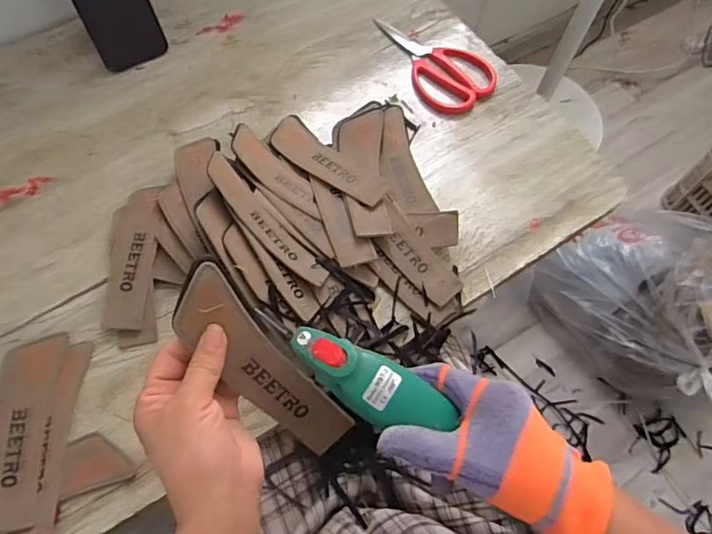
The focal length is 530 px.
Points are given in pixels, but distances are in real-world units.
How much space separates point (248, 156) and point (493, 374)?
0.722 metres

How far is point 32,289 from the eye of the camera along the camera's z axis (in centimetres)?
51.7

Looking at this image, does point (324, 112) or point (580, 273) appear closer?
point (324, 112)

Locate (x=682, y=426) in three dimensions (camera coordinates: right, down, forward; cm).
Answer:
(63.3, 31.1, 105.2)

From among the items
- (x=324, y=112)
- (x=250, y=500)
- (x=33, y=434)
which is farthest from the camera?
(x=324, y=112)

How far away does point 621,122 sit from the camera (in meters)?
1.426

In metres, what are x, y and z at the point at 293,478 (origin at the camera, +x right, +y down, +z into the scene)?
(-0.059, 0.199, 0.494)

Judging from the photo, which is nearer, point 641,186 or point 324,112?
point 324,112

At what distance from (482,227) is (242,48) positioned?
390 mm

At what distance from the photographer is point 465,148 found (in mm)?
631

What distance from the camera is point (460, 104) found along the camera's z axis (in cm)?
65.7

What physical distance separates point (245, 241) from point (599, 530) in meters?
0.348

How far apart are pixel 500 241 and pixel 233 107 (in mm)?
356

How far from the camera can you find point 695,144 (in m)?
1.321

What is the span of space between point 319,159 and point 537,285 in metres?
0.650

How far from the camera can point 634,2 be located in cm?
162.4

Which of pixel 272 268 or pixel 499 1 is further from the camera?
pixel 499 1

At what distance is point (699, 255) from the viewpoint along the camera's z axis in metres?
0.903

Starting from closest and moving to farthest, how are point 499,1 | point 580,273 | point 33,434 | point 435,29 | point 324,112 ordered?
point 33,434
point 324,112
point 435,29
point 580,273
point 499,1

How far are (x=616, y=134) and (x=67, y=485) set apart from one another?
138.6cm

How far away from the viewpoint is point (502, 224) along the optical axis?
583 mm

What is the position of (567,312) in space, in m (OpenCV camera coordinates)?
(0.406, 0.087, 1.034)

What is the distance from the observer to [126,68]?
0.657 meters
